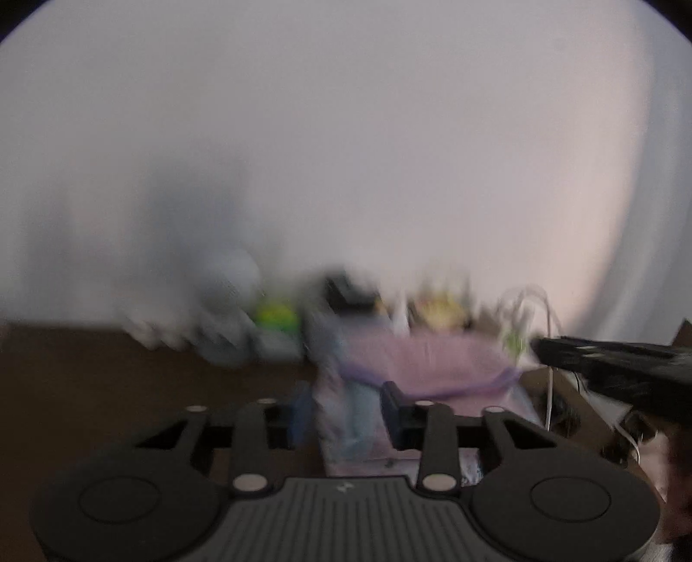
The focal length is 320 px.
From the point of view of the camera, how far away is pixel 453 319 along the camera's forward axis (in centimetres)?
47.4

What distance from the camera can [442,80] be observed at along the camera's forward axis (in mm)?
326

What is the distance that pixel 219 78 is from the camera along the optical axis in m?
0.275

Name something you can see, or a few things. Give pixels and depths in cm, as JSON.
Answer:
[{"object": "green box", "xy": [277, 320], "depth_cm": 40.9}, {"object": "round white robot toy", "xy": [229, 298], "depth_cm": 35.2}, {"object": "dark wooden table", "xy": [108, 372], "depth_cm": 31.6}, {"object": "pink garment", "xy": [428, 363], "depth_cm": 26.9}, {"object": "dark box", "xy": [346, 290], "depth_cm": 40.6}]

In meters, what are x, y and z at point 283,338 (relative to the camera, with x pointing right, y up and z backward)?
(-0.079, -0.030, -0.403)

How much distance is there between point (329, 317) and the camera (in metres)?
0.405

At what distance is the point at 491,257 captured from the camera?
0.488 meters

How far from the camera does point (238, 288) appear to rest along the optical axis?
1.149ft

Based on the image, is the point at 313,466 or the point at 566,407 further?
the point at 566,407

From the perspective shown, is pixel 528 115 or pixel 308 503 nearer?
pixel 308 503

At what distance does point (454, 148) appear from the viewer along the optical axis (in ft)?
1.254

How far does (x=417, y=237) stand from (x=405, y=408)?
37.1 centimetres

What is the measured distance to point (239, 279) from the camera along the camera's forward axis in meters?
0.350

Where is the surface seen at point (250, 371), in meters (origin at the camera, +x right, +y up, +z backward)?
(-0.118, -0.070, -0.382)

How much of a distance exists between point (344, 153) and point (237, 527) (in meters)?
0.393

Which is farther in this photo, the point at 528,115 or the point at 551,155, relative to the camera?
the point at 551,155

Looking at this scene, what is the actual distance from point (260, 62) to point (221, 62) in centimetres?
4.6

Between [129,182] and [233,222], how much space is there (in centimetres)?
15.1
